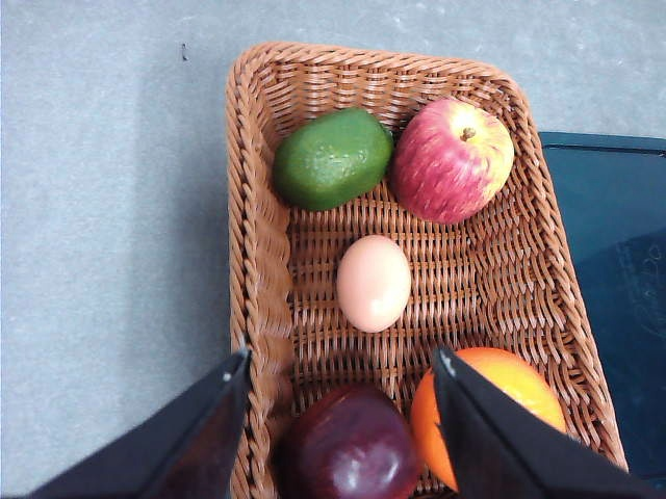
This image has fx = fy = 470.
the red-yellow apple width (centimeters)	7
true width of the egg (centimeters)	4
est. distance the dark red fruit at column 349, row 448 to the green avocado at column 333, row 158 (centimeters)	15
